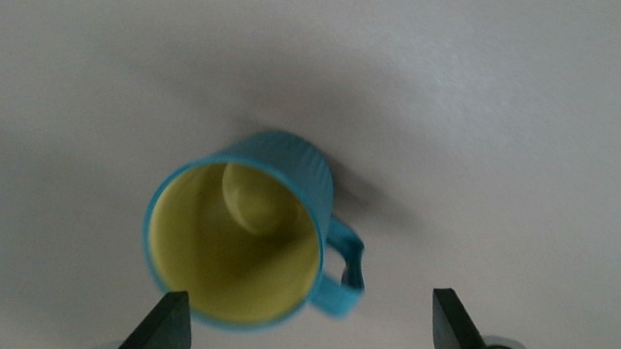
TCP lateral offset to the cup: left: 5 centimetres
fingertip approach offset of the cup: 11 centimetres
